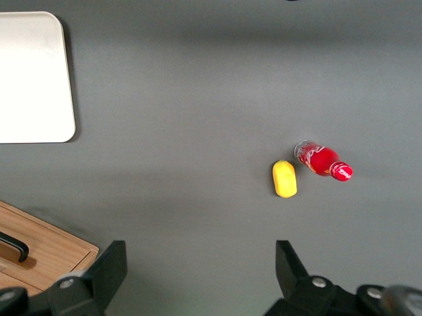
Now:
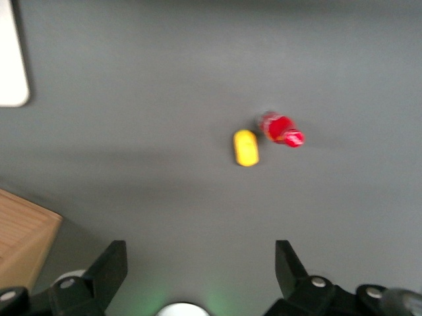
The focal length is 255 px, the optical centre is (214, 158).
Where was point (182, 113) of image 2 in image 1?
[219, 145]
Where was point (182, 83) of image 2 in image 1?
[220, 116]
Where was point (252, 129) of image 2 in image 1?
[290, 160]
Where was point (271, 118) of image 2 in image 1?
[312, 149]
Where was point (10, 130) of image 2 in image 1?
[56, 165]
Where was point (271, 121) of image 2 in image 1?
[312, 153]
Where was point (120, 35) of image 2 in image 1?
[161, 73]
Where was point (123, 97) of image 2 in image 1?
[163, 131]
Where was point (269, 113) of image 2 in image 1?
[308, 144]
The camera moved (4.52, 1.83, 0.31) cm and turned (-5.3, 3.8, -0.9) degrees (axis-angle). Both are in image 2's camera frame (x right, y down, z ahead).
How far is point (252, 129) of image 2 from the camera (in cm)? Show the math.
Same point in image 1: (290, 160)
Lens distortion: small
Corrected for the turn = (290, 160) rotated by (5.3, -3.8, 0.9) degrees = (272, 138)
Shift in x = 272 - 252 = 20 px
Pixels from centre = 272 - 214 = 58 px
Depth = (focal length × move right - pixels from centre × move ahead) / shift = (255 × 4.52 - 58 × 0.31) / 20 = (1152.6 - 17.98) / 20 = 1134.62 / 20 = 56.7 cm
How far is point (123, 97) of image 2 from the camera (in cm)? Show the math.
Same point in image 1: (163, 131)
Lens distortion: small
Corrected for the turn = (163, 131) rotated by (5.3, -3.8, 0.9) degrees = (145, 105)
Shift in x = 145 - 123 = 22 px
Pixels from centre = 145 - 214 = -69 px
Depth = (focal length × move right - pixels from centre × move ahead) / shift = (255 × 4.52 - (-69) × 0.31) / 22 = (1152.6 - (-21.39)) / 22 = 1173.99 / 22 = 53.4 cm
